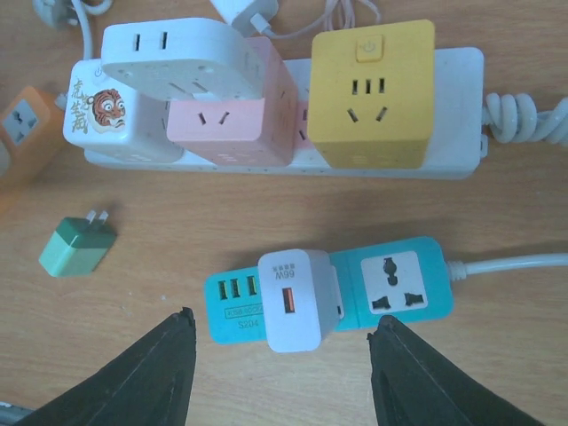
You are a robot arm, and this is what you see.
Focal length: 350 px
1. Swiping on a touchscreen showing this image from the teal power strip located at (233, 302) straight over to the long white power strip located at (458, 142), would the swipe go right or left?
right
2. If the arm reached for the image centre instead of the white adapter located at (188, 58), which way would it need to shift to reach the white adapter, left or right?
left
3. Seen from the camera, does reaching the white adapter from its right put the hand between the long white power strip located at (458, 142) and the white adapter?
yes
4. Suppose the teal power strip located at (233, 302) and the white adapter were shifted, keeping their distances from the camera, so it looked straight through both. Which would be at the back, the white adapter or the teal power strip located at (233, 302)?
the teal power strip
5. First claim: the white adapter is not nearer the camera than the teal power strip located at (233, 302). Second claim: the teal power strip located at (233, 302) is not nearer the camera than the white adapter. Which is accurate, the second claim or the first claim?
the second claim
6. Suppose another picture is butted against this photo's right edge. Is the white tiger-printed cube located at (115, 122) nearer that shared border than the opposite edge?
no
